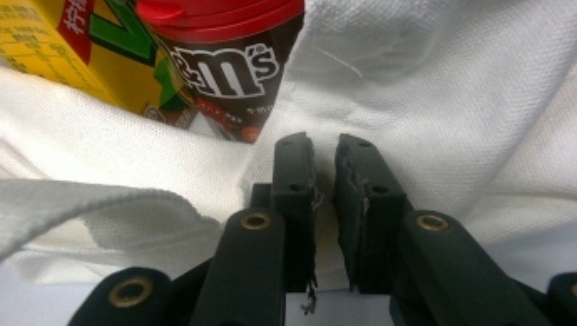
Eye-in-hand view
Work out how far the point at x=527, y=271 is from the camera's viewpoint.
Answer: approx. 113 millimetres
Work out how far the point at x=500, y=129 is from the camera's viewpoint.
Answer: approx. 94 millimetres
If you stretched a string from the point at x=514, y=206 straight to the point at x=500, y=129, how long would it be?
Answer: approx. 32 millimetres
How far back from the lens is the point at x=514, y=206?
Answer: approx. 112 millimetres
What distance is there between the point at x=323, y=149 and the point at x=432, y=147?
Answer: approx. 30 millimetres
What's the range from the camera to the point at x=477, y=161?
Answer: approx. 98 millimetres
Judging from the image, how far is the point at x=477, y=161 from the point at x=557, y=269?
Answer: approx. 47 millimetres
